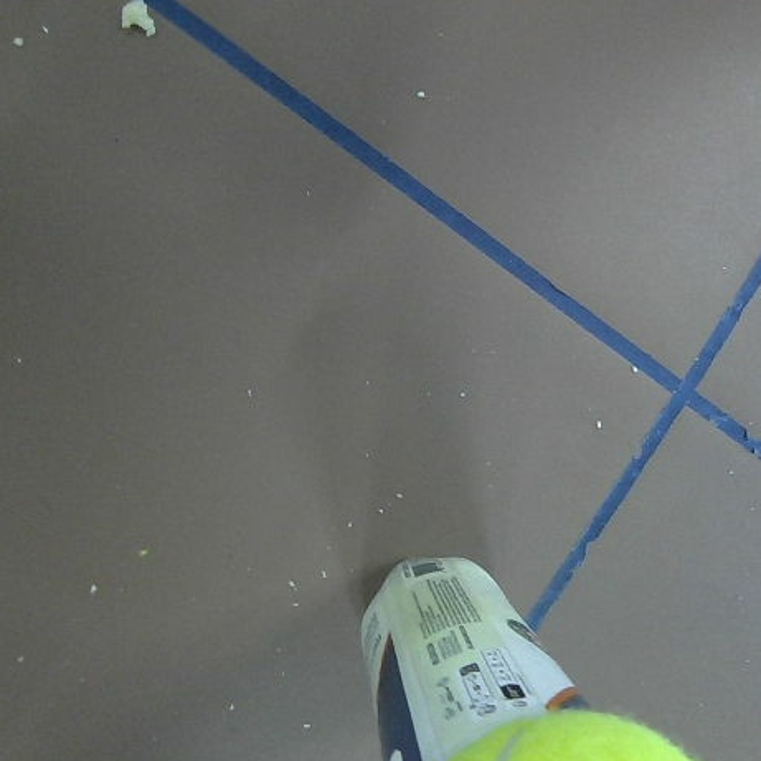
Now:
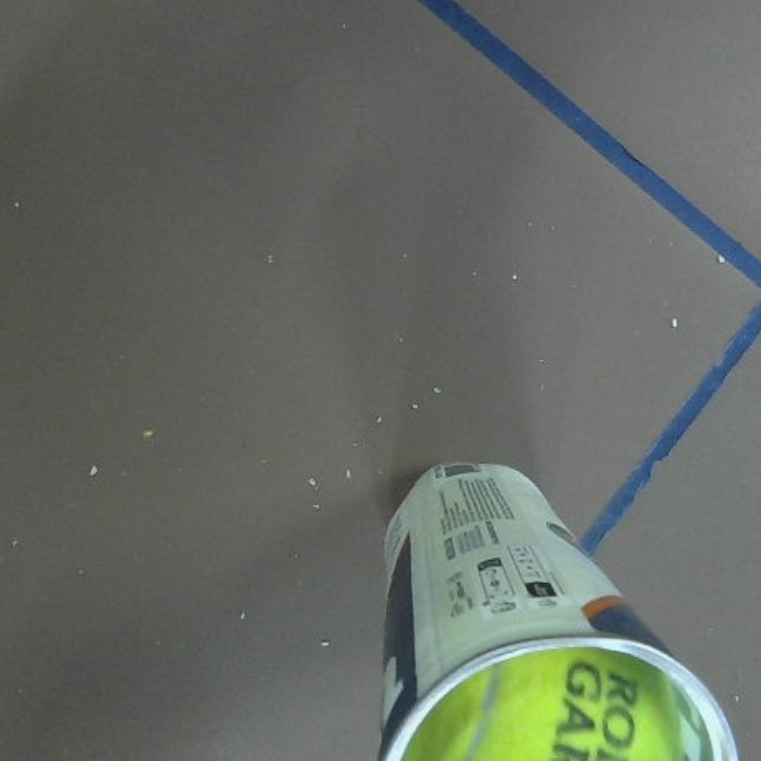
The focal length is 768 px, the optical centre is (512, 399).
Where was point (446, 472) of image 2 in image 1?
[414, 572]
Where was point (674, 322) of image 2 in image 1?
[598, 424]
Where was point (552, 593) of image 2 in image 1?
[522, 694]
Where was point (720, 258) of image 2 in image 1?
[634, 368]
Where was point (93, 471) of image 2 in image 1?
[92, 589]
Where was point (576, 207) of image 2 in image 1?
[512, 333]
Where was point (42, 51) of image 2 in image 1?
[38, 223]
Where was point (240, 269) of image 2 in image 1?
[222, 403]
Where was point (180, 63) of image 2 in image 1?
[164, 228]
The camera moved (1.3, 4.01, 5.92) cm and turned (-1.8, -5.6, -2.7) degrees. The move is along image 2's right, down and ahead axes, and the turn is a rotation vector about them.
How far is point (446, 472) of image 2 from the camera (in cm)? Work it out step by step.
Same point in image 1: (414, 572)
Lens distortion: small
Corrected for the turn = (414, 572) rotated by (1.8, 5.6, 2.7) degrees = (483, 543)
Shift in y = 543 - 472 = 71 px
Pixels from centre = 543 - 399 = 144 px
Depth = (focal length * move down - pixels from centre * move ahead) / shift = (768 * 4.01 - 144 * 5.92) / 71 = (3079.68 - 852.48) / 71 = 2227.2 / 71 = 31.4 cm
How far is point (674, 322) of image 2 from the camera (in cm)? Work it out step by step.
Same point in image 1: (598, 424)
Lens distortion: small
Corrected for the turn = (598, 424) rotated by (1.8, 5.6, 2.7) degrees = (674, 406)
Shift in y = 406 - 322 = 84 px
Pixels from centre = 406 - 399 = 7 px
Depth = (focal length * move down - pixels from centre * move ahead) / shift = (768 * 4.01 - 7 * 5.92) / 84 = (3079.68 - 41.44) / 84 = 3038.24 / 84 = 36.2 cm
